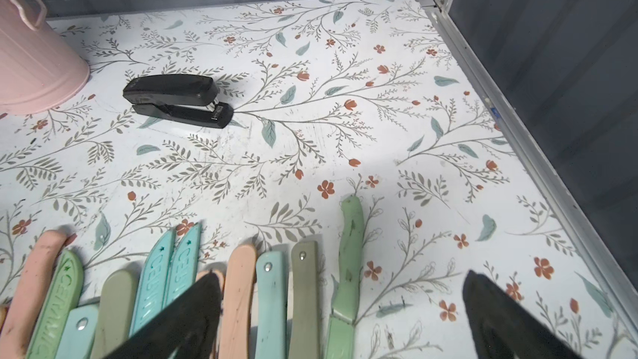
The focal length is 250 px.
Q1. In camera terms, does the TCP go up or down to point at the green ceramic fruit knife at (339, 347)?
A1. down

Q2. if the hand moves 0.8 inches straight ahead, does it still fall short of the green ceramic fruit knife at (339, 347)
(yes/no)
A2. yes

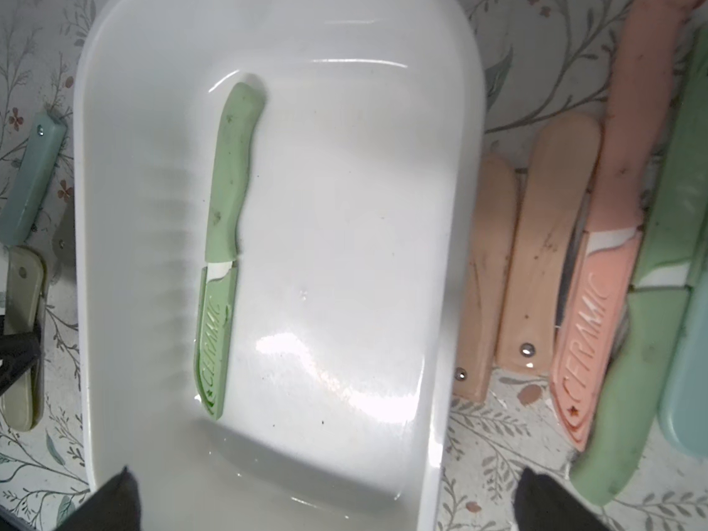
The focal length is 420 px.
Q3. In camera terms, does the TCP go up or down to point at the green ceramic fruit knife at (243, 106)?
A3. up

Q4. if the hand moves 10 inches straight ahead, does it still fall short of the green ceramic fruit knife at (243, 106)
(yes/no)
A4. no

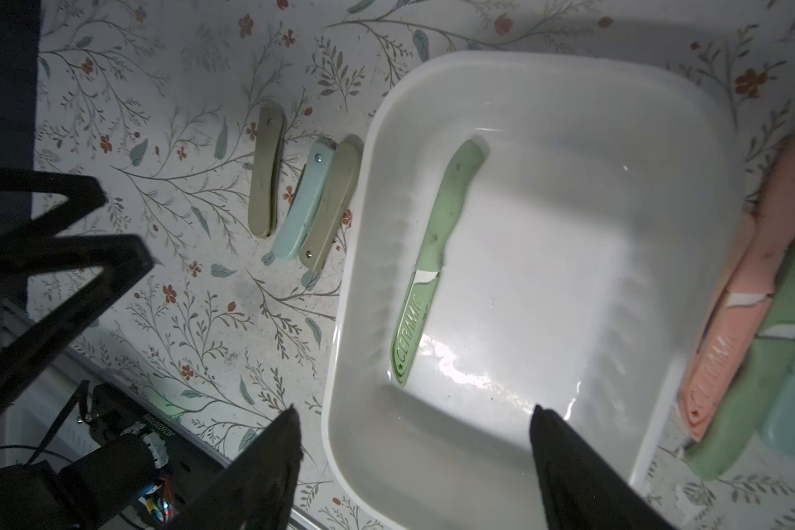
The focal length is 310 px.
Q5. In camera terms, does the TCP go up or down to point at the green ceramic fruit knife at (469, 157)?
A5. up

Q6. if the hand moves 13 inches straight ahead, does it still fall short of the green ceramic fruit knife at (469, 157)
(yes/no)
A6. no

